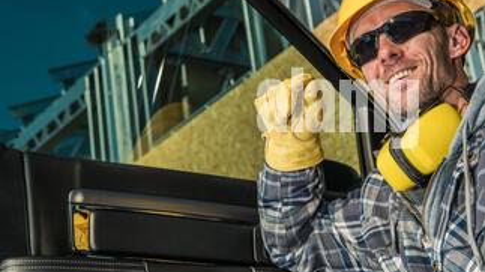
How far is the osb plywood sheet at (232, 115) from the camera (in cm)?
346.3
